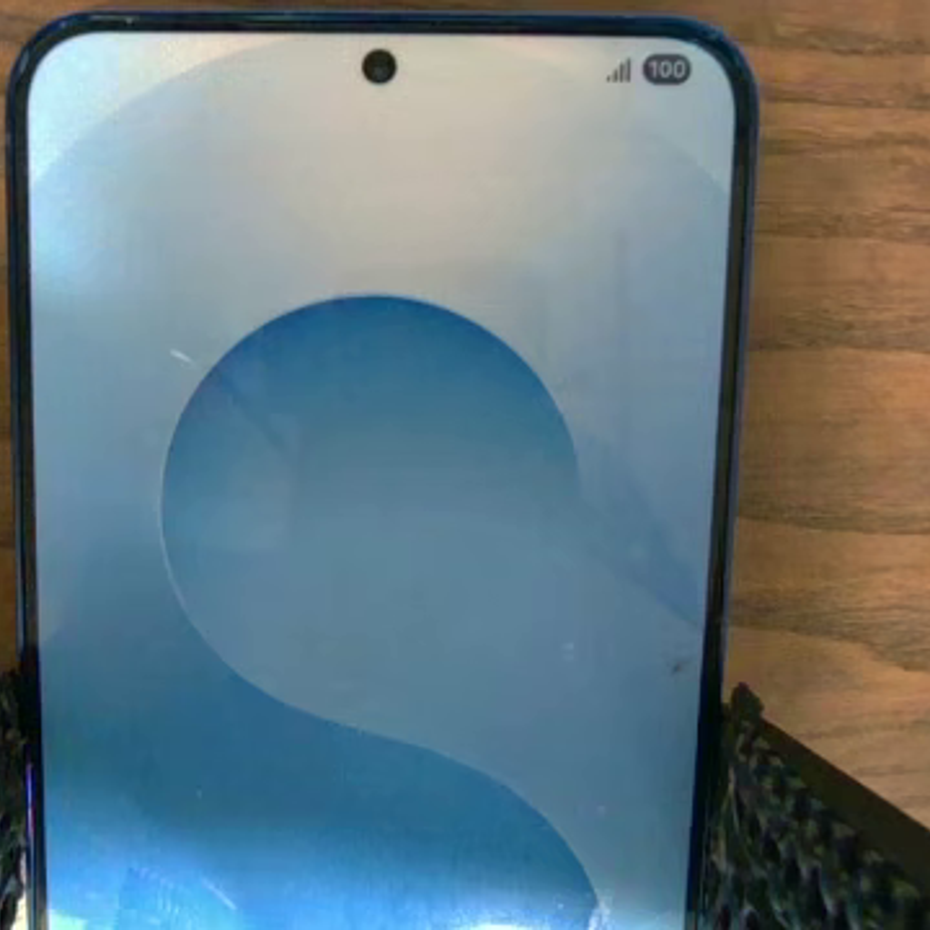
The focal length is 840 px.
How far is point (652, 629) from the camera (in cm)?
9.1
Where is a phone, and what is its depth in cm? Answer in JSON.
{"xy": [381, 223], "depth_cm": 8.5}
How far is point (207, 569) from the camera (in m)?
0.09
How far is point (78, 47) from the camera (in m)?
0.08
